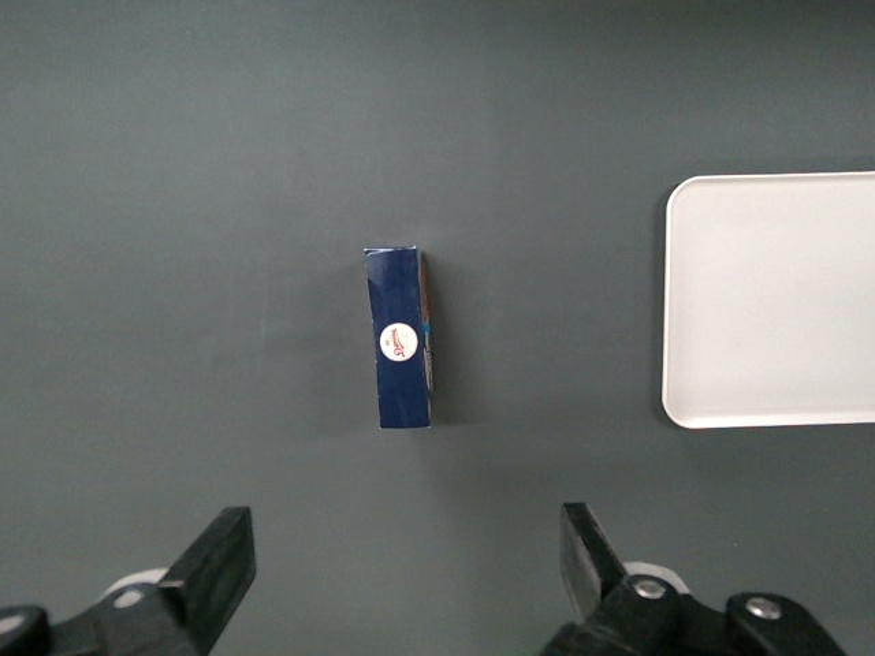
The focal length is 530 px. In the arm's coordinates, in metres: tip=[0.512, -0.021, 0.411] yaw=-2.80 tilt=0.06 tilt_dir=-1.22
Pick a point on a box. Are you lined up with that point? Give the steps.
Box: pixel (397, 269)
Going straight down, the gripper lands at: (425, 360)
Gap right in the picture ~ -0.023 m
Gap up in the picture ~ 0.077 m
Picture right, in the arm's axes = (cos(yaw), sin(yaw)) = (cos(-2.80), sin(-2.80)) = (-0.942, -0.335)
Picture up, in the arm's axes = (-sin(yaw), cos(yaw)) = (0.335, -0.942)
Move = gap right * picture right + gap up * picture up = -0.023 * (-0.942, -0.335) + 0.077 * (0.335, -0.942) = (0.047, -0.065) m
New position = tip + move = (0.512, -0.021) + (0.047, -0.065) = (0.559, -0.086) m
Distance to move = sqrt(0.047**2 + (-0.065)**2) = 0.080 m
Lined up (within 0.02 m)? 0.080 >= 0.02, so no
